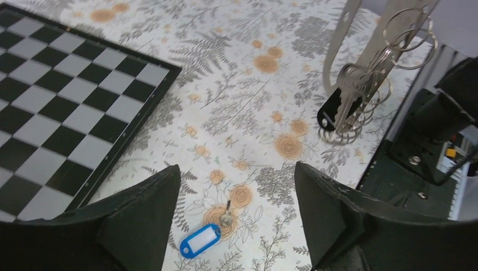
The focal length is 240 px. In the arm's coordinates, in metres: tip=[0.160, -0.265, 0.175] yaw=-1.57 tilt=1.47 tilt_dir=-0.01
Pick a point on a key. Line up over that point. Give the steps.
Key: at (226, 218)
Going straight down, the gripper lands at: (217, 229)
Offset right in the picture ≈ 0.010 m
Offset up in the picture ≈ 0.014 m
Picture right, in the arm's axes = (cos(yaw), sin(yaw)) = (cos(-1.57), sin(-1.57)) = (0.001, -1.000)
Picture up, in the arm's axes = (-sin(yaw), cos(yaw)) = (1.000, 0.001)
Move = offset right × picture right + offset up × picture up = 0.010 × (0.001, -1.000) + 0.014 × (1.000, 0.001) = (0.014, -0.010) m
New position = tip + move = (0.160, -0.265) + (0.014, -0.010) = (0.174, -0.275) m
Distance to move = √(0.014² + (-0.010)²) = 0.017 m
Lined up already (within 0.02 m)? 0.017 < 0.02, so yes
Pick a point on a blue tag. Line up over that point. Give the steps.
Blue tag: at (198, 242)
Going straight down, the gripper lands at: (217, 229)
Offset right in the picture ≈ -0.020 m
Offset up in the picture ≈ -0.014 m
Picture right, in the arm's axes = (cos(yaw), sin(yaw)) = (cos(-1.57), sin(-1.57)) = (0.001, -1.000)
Picture up, in the arm's axes = (-sin(yaw), cos(yaw)) = (1.000, 0.001)
Move = offset right × picture right + offset up × picture up = -0.020 × (0.001, -1.000) + (-0.014) × (1.000, 0.001) = (-0.014, 0.020) m
New position = tip + move = (0.160, -0.265) + (-0.014, 0.020) = (0.146, -0.245) m
Distance to move = √((-0.014)² + 0.020²) = 0.024 m
Lined up already (within 0.02 m)? 0.024 ≥ 0.02, so no
